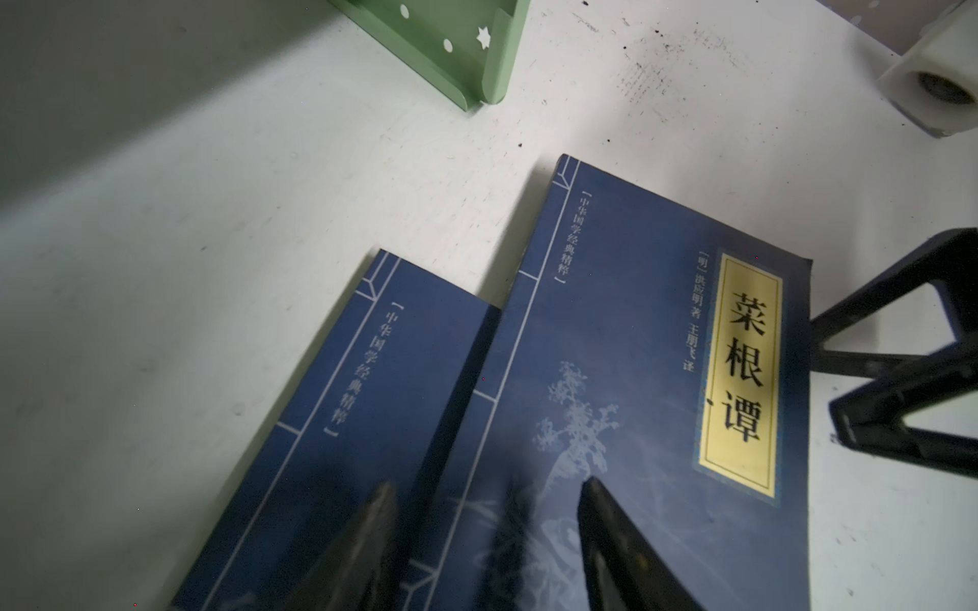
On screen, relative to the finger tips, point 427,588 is lower.
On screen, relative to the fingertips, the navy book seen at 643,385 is higher.
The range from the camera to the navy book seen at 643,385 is 0.135 m.
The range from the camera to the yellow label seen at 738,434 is 0.135 m.
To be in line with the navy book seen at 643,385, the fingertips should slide 0.062 m right.
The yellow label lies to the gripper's right.
